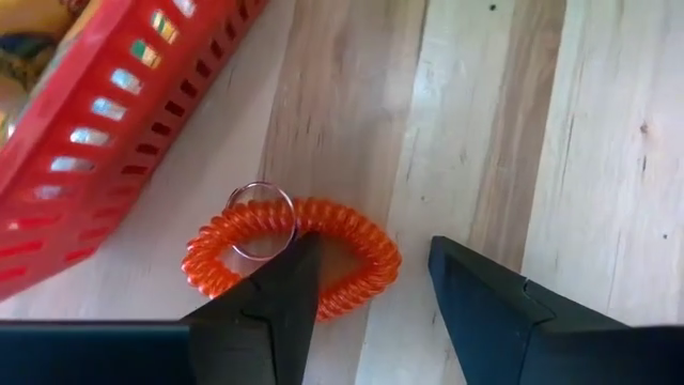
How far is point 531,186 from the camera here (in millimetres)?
93

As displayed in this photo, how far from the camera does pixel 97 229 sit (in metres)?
0.095

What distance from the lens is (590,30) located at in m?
0.092

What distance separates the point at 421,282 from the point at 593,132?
6.2 cm

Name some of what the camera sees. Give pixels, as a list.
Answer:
- red basket (103, 127)

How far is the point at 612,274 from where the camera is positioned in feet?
0.301

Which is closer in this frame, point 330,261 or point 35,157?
point 35,157

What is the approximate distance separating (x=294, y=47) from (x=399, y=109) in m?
0.033

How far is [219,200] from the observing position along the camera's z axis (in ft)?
0.312

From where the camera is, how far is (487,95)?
9.1cm

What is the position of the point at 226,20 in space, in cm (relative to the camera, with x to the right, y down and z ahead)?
(-3.2, -4.6, 9.2)

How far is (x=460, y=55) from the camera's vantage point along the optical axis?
3.57 inches

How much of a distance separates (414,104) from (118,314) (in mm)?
101

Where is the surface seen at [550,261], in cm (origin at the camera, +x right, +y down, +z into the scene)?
(5.6, 1.8, 9.2)

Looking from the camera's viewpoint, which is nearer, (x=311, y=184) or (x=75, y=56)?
(x=75, y=56)

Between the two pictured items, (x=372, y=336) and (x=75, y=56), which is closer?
(x=75, y=56)

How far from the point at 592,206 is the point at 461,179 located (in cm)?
3.7

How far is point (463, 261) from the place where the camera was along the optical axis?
8.3 centimetres
